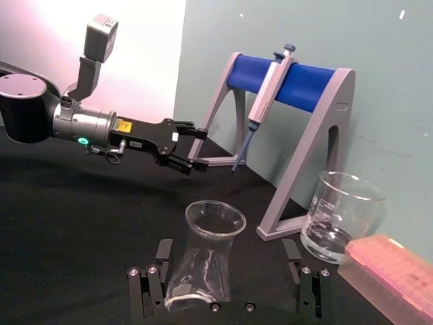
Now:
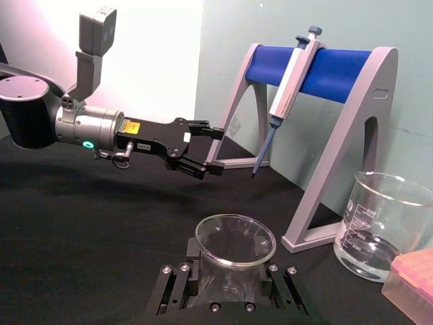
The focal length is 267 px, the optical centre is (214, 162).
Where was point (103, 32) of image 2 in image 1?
[107, 41]
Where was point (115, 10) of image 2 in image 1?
[117, 22]
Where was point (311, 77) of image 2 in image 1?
[285, 88]
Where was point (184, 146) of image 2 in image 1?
[173, 145]
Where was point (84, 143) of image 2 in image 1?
[80, 140]
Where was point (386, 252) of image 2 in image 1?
[342, 239]
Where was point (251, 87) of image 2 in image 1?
[231, 91]
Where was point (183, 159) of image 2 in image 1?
[171, 156]
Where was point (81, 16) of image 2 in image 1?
[89, 27]
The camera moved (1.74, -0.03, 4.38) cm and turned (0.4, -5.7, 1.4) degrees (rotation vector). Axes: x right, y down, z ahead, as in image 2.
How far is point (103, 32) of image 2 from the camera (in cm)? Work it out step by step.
Same point in image 1: (107, 41)
Lens distortion: small
With the camera's turn undone = (107, 41) rotated by (-0.4, 5.7, -1.4) degrees = (134, 50)
Disparity in x = 134 − 103 = 31 px
Pixels from centre = 134 − 214 = -80 px
Depth = (focal length × move right − pixels from centre × move ahead) / disparity = (267 × 1.74 − (-80) × 4.38) / 31 = (464.58 − (-350.4)) / 31 = 814.98 / 31 = 26.3 cm
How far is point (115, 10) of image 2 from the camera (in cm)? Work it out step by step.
Same point in image 1: (117, 22)
Lens distortion: small
With the camera's turn undone = (117, 22) rotated by (-0.4, 5.7, -1.4) degrees = (143, 31)
Disparity in x = 143 − 115 = 28 px
Pixels from centre = 143 − 214 = -71 px
Depth = (focal length × move right − pixels from centre × move ahead) / disparity = (267 × 1.74 − (-71) × 4.38) / 28 = (464.58 − (-310.98)) / 28 = 775.56 / 28 = 27.7 cm
